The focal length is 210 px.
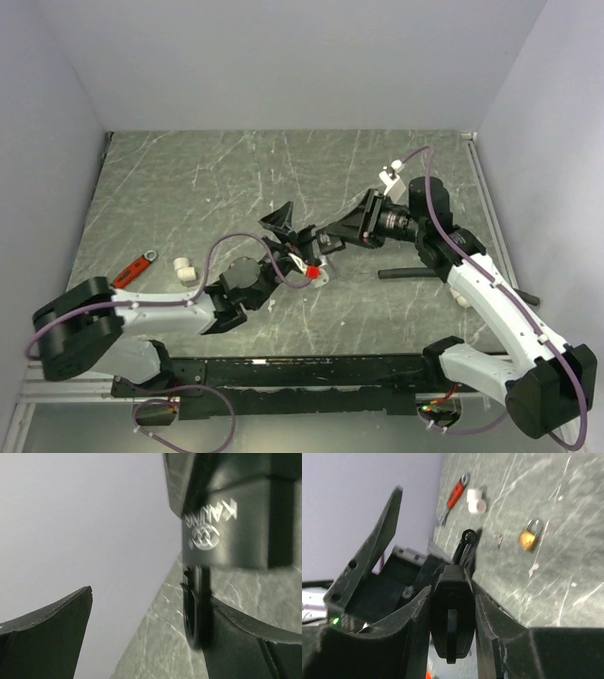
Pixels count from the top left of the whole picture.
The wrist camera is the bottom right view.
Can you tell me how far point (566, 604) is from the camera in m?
0.327

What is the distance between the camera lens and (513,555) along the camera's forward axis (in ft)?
1.411

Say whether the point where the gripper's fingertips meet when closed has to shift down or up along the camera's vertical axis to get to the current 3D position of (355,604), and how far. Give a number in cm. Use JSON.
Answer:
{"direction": "down", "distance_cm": 1.9}

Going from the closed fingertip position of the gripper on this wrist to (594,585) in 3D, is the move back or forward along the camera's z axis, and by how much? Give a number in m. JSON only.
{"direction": "forward", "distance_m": 0.136}

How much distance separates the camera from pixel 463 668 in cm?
64.8

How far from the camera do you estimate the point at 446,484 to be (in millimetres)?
705

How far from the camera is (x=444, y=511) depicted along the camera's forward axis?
27.33 inches

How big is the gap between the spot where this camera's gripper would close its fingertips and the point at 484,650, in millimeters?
66

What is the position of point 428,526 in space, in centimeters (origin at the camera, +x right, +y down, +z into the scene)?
(-9.8, -15.8, 82.6)

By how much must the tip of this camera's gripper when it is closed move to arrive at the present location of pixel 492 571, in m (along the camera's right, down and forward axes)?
(0.096, -0.004, 0.347)

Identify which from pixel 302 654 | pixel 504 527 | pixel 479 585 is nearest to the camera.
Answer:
pixel 302 654

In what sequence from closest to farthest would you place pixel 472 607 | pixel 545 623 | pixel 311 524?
pixel 472 607 → pixel 545 623 → pixel 311 524

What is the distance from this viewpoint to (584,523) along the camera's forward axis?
292 millimetres

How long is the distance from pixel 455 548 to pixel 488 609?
0.573 m

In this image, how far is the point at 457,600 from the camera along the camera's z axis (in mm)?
129

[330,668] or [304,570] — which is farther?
[304,570]

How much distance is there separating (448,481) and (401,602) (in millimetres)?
573

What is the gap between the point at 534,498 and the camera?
14.62 inches

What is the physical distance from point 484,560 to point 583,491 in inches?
10.82

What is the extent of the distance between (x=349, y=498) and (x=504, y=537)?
521 millimetres

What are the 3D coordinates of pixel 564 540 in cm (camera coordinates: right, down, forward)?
(18.2, -4.2, 32.3)

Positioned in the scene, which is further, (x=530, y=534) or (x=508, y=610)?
(x=508, y=610)

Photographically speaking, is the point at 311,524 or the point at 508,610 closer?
the point at 508,610

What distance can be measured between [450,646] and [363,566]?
116mm

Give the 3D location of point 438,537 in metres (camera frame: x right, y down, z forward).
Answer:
(-0.054, -0.107, 0.785)

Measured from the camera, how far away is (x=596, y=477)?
27.5 centimetres

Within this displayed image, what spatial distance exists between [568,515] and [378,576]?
0.962 feet
